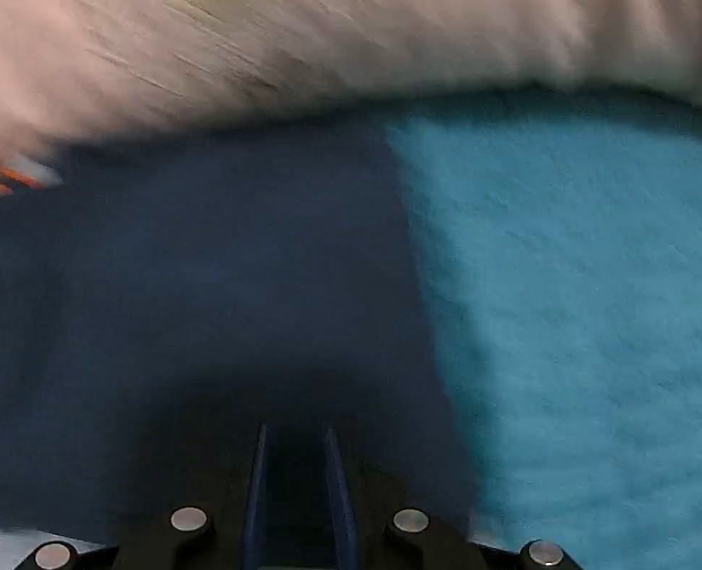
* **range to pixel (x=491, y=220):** 0.20 m.
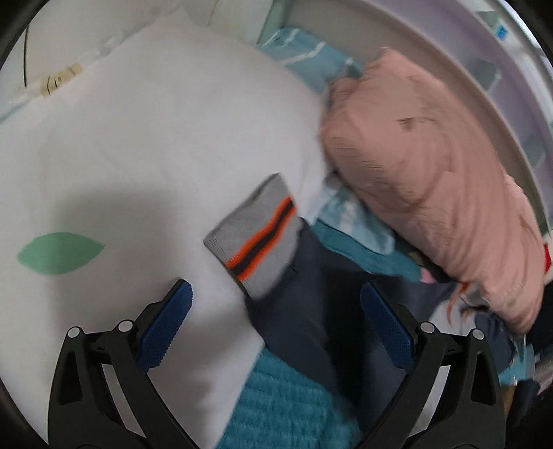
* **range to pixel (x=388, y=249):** 0.26 m.
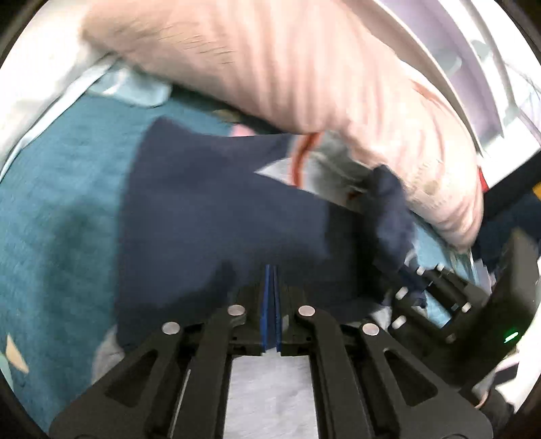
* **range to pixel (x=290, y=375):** 0.13 m.
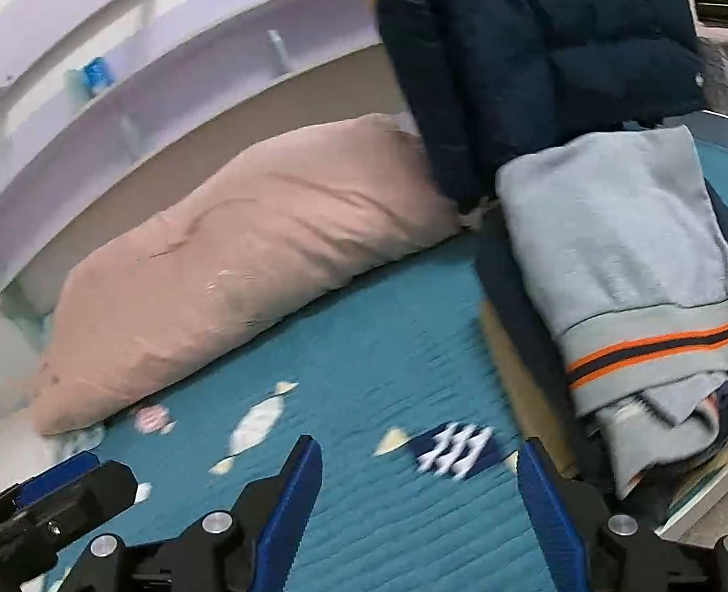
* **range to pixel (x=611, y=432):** 0.22 m.
